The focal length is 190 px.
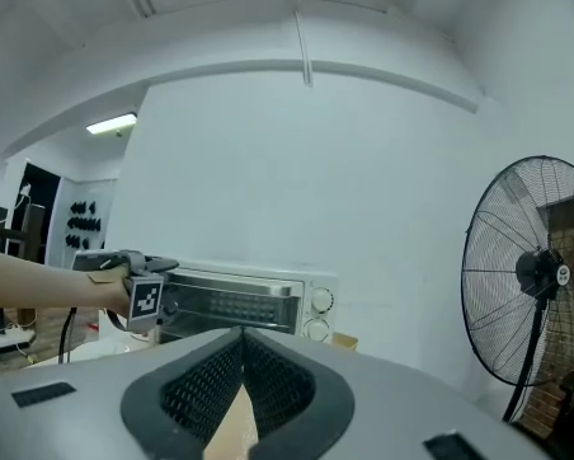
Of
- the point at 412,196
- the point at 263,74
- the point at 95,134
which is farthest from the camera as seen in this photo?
the point at 95,134

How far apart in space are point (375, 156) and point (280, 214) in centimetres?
51.6

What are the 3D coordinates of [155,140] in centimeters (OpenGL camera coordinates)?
(-68.2, 49.6, -82.6)

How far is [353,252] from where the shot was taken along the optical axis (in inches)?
30.19

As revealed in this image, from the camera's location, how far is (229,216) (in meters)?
0.767

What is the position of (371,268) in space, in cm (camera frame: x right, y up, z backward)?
(34.1, -15.1, -75.8)

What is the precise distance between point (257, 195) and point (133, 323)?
67.6 centimetres

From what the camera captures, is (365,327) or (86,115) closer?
(365,327)

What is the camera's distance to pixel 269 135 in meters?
0.843

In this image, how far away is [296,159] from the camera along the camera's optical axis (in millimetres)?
825

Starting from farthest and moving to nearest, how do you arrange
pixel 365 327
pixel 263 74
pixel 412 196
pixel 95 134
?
pixel 95 134 → pixel 263 74 → pixel 412 196 → pixel 365 327

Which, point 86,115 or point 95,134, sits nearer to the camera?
point 86,115

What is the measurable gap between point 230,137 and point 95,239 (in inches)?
139.10

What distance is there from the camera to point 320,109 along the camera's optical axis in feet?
2.893

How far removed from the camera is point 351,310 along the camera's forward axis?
725mm

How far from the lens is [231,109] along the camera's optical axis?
2.843 ft

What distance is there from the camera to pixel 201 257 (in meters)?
0.731

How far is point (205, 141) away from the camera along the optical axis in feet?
2.714

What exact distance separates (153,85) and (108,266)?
1.392 metres

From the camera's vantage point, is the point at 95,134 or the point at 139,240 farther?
the point at 95,134

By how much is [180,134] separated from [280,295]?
0.936 m

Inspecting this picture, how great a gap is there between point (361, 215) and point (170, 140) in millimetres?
980

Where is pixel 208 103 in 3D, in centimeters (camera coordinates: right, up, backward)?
(-39.1, 69.0, -87.3)
